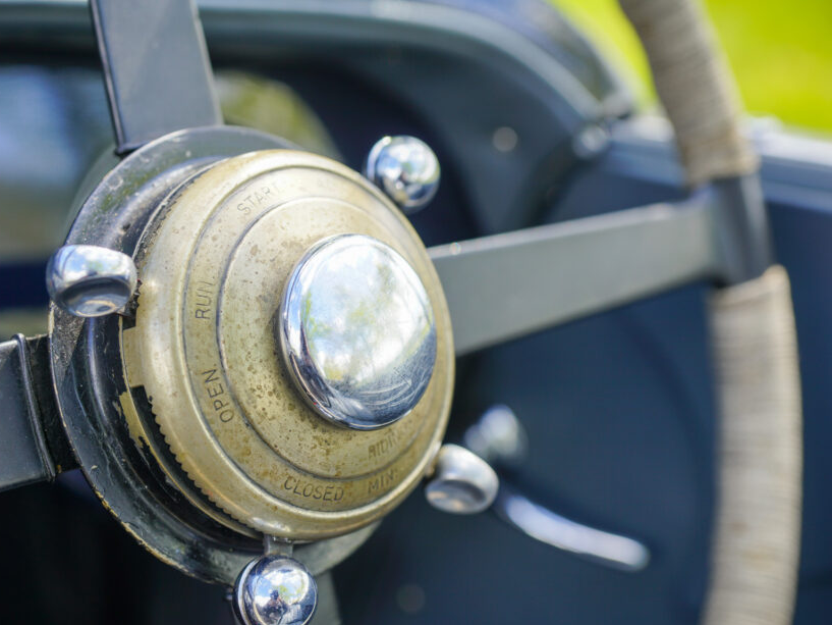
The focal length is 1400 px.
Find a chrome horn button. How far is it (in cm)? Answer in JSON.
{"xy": [357, 331], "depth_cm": 34.9}
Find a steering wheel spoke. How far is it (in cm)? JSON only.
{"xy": [573, 269], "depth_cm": 45.1}
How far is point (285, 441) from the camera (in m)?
0.351
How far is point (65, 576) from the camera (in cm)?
58.2
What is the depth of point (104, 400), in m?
0.351
